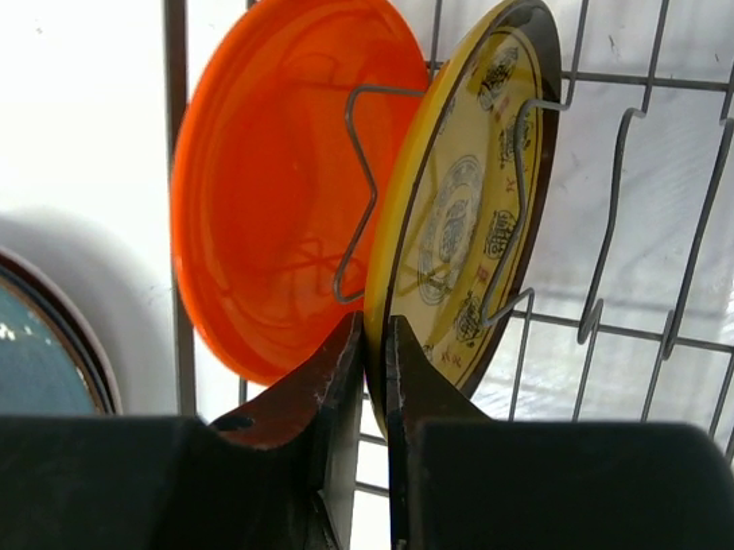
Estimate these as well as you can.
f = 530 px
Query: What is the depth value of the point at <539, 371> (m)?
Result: 0.271m
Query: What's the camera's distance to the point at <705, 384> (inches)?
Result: 9.7in
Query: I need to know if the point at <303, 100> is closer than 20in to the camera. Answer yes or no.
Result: Yes
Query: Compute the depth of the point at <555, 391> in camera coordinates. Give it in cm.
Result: 27.2cm
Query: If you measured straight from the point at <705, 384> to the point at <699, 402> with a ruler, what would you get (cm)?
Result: 1.0cm
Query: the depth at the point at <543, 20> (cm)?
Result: 18.2cm
